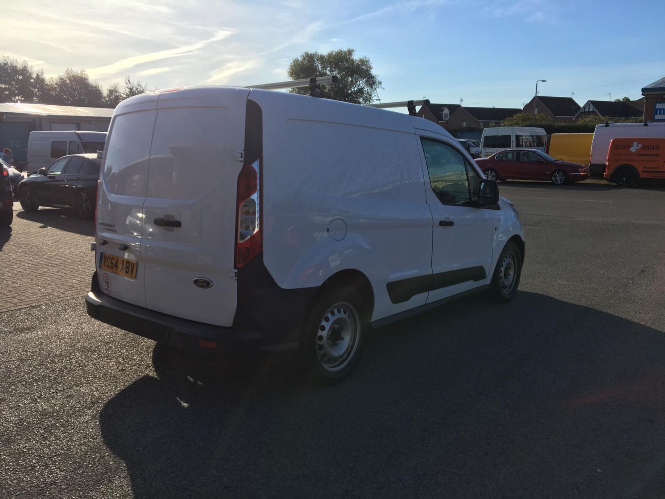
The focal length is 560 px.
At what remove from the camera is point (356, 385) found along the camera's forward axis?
420 cm

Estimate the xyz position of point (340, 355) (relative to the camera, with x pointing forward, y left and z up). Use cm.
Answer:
(421, -6, -79)

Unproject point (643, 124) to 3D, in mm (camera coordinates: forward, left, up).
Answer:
(24719, -13637, 5456)

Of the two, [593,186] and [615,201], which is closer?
[615,201]

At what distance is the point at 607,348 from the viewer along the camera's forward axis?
504cm

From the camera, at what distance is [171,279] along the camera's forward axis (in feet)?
12.4

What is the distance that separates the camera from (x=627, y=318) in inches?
233

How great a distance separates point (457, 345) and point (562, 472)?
2.03m

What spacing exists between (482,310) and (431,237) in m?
1.65

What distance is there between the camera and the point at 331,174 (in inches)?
155

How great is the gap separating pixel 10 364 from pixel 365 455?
9.77 feet

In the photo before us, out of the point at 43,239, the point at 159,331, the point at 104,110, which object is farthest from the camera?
the point at 104,110

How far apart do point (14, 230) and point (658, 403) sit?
11.4m

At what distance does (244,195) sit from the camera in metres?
3.46

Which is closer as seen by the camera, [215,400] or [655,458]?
[655,458]

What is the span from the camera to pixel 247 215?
3469 millimetres

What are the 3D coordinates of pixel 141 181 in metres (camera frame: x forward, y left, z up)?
(3.97, 1.35, 0.48)

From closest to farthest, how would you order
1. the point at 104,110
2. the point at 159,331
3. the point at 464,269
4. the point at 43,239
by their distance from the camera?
the point at 159,331 < the point at 464,269 < the point at 43,239 < the point at 104,110

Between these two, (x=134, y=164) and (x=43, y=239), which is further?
(x=43, y=239)

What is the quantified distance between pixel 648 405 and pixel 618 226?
1020 centimetres

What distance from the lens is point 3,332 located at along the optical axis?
5148 mm

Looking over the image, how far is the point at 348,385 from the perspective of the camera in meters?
4.19

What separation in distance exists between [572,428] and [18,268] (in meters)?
7.23
